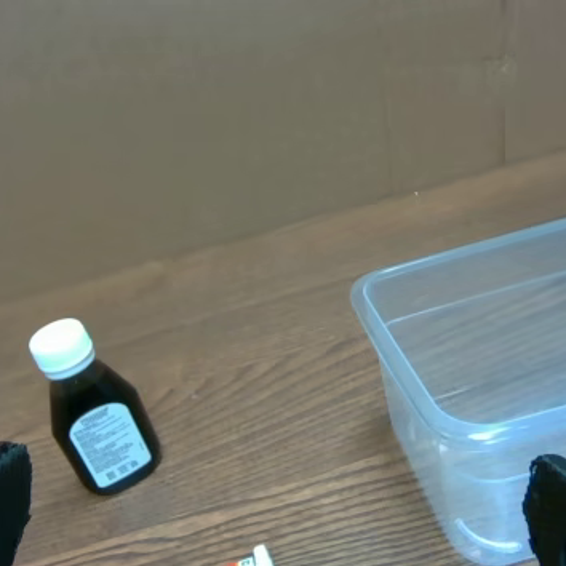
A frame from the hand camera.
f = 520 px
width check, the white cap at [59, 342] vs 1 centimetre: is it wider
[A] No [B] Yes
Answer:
B
